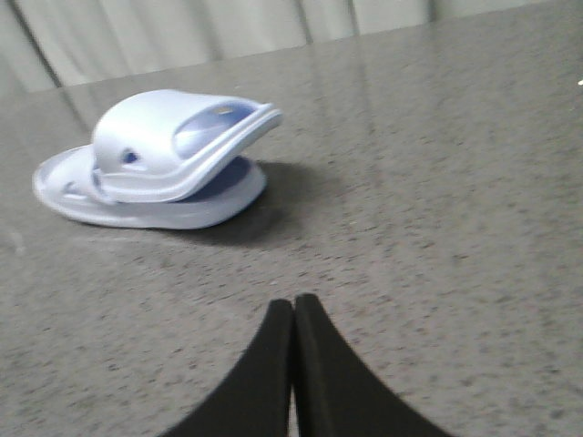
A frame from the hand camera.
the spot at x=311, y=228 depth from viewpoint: 302 mm
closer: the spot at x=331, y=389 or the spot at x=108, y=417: the spot at x=331, y=389
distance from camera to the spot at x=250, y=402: 69 mm
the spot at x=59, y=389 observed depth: 253 mm
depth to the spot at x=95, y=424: 227 mm
